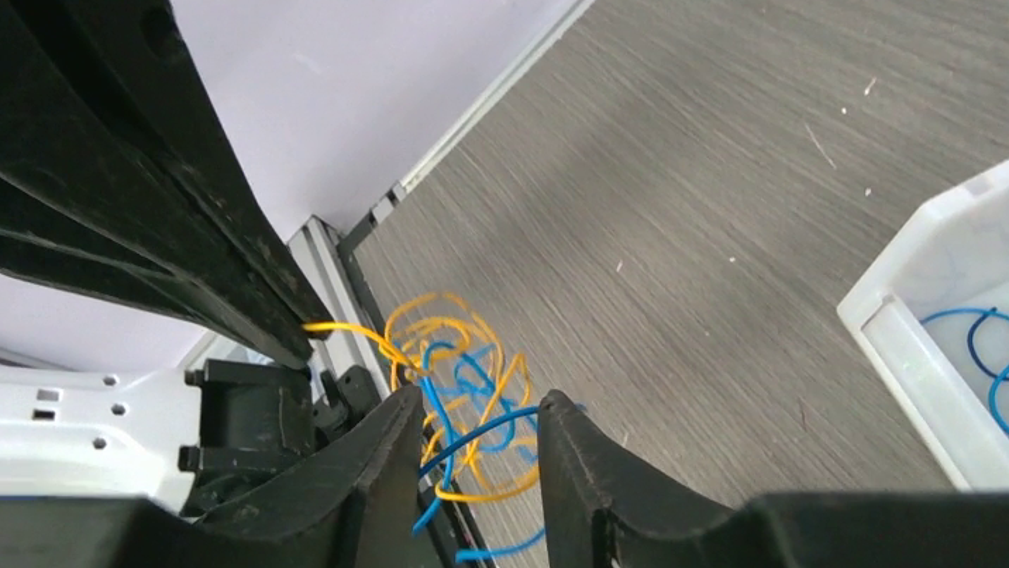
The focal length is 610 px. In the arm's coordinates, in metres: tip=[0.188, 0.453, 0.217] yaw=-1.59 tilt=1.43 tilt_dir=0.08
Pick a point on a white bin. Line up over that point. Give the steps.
White bin: at (980, 241)
Where the gripper would land: (718, 538)
Error right in the picture: about 0.132 m
Error up in the picture: about 0.085 m
Picture right, in the arm's axes = (cos(yaw), sin(yaw)) = (cos(-1.59), sin(-1.59)) = (-0.019, -1.000)
Picture up, in the arm's axes = (-sin(yaw), cos(yaw)) = (1.000, -0.019)
Move = error right * picture right + error up * picture up = 0.132 * (-0.019, -1.000) + 0.085 * (1.000, -0.019) = (0.082, -0.134) m
New position = tip + move = (0.188, 0.453) + (0.082, -0.134) = (0.270, 0.319) m
Distance to move = sqrt(0.082^2 + (-0.134)^2) = 0.157 m
Lined up to begin with (within 0.02 m)? 0.157 >= 0.02, so no
